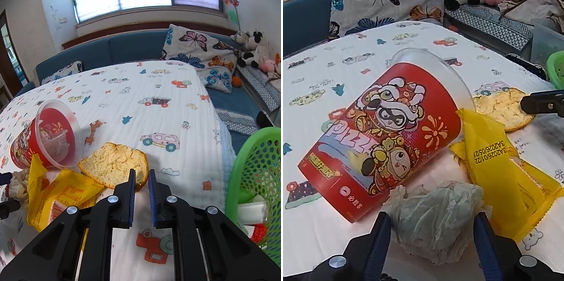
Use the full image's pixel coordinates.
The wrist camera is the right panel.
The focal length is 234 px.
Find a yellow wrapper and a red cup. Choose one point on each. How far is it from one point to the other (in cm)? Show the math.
Yellow wrapper: pixel (501, 167), depth ≈ 13.1 cm
Red cup: pixel (381, 138), depth ≈ 13.8 cm
Difference in the image plane ≈ 7.3 cm
Depth difference = 13.8 − 13.1 = 0.7 cm
Straight-line distance = √(difference in the image plane² + depth difference²) = √(7.3² + 0.7²) = 7.3 cm
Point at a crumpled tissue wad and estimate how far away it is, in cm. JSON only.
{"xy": [436, 222], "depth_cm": 11.5}
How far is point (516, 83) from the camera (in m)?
0.290
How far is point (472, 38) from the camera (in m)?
1.110
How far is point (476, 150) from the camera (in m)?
0.140
